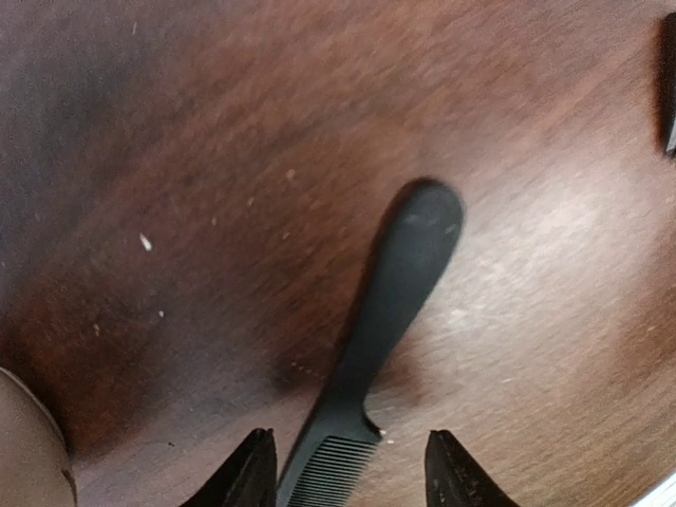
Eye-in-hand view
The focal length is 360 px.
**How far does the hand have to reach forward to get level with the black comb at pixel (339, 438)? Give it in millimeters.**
Close to 12mm.

